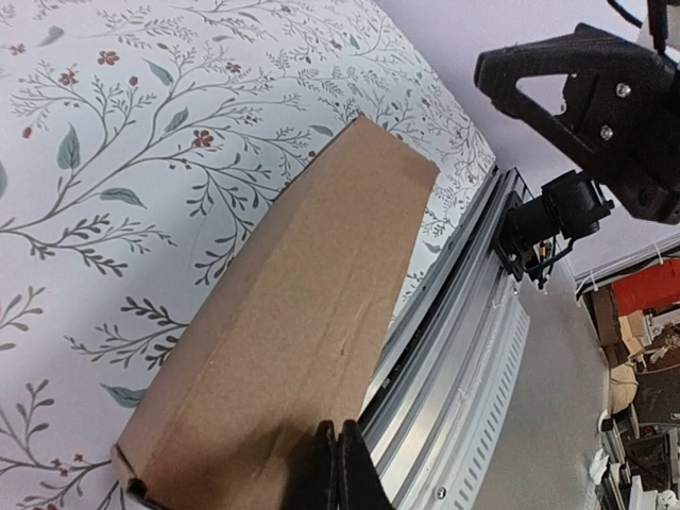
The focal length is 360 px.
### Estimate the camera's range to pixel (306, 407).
3.8 inches

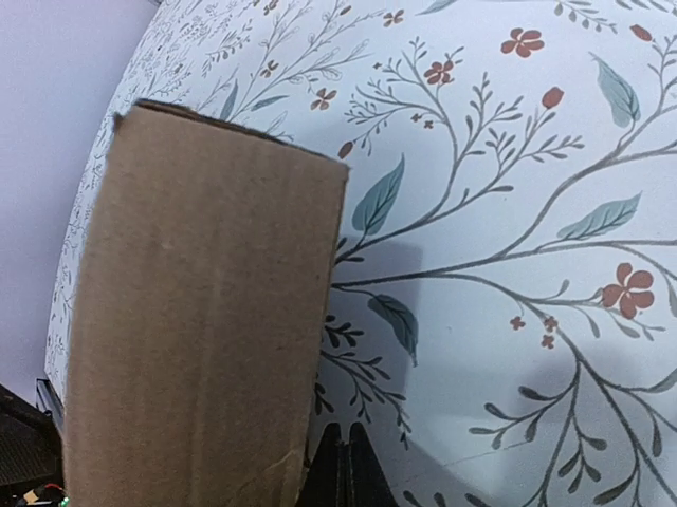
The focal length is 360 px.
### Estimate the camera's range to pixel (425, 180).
4.7 inches

